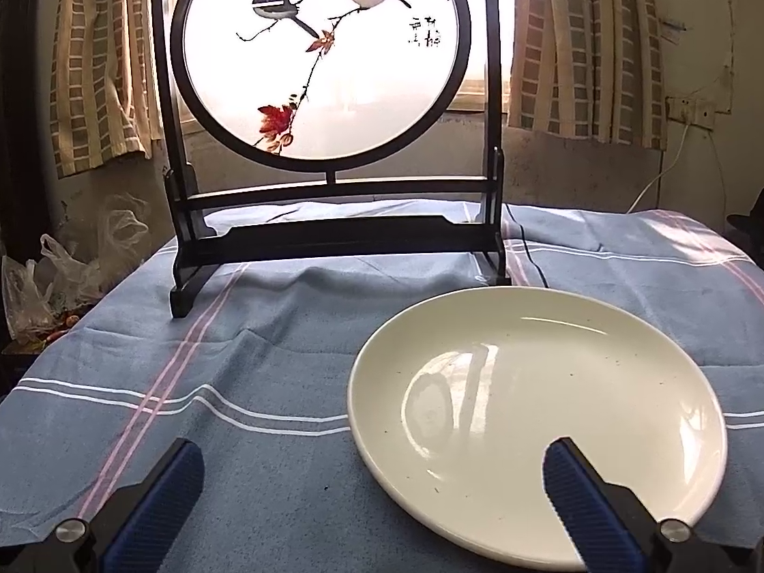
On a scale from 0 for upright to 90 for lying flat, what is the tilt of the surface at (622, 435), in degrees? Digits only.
88
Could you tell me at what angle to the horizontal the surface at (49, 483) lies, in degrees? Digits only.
0
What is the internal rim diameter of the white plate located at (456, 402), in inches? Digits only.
9.7
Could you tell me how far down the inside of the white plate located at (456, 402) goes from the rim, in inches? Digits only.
1.2
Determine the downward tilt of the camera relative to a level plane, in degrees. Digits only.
28
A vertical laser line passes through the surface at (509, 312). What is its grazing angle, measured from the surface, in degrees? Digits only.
55
